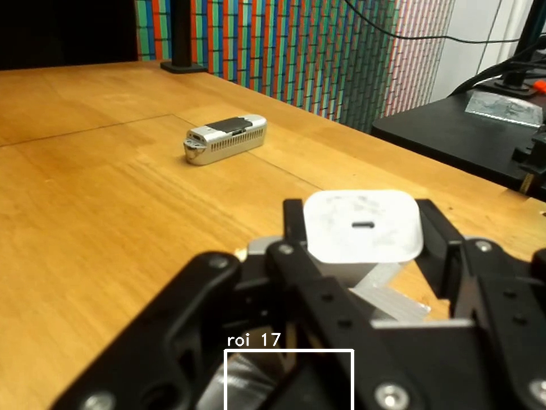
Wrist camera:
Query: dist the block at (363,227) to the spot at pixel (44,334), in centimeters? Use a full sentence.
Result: The real-world distance between the block at (363,227) and the spot at pixel (44,334) is approximately 14.4 centimeters.
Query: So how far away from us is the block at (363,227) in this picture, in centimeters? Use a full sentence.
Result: From the lens, the block at (363,227) is about 14.3 centimeters away.
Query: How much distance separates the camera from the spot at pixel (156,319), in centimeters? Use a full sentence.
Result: The spot at pixel (156,319) appears at a camera distance of 9.4 centimeters.
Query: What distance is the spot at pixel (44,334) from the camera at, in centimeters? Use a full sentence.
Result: The camera is separated from the spot at pixel (44,334) by 18.5 centimeters.
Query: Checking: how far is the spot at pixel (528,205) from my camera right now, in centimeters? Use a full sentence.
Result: Along the camera's viewing axis, the spot at pixel (528,205) is 33.4 centimeters out.
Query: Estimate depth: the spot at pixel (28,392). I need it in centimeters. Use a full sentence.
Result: The depth of the spot at pixel (28,392) is 16.2 centimeters.
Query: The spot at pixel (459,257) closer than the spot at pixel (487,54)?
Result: Yep.
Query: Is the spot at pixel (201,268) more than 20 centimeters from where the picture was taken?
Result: Nope.
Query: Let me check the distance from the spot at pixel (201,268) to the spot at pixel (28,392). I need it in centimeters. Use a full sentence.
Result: The distance from the spot at pixel (201,268) to the spot at pixel (28,392) is 10.2 centimeters.
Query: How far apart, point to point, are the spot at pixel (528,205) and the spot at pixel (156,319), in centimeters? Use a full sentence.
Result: distance from the spot at pixel (528,205) to the spot at pixel (156,319) is roughly 33.9 centimeters
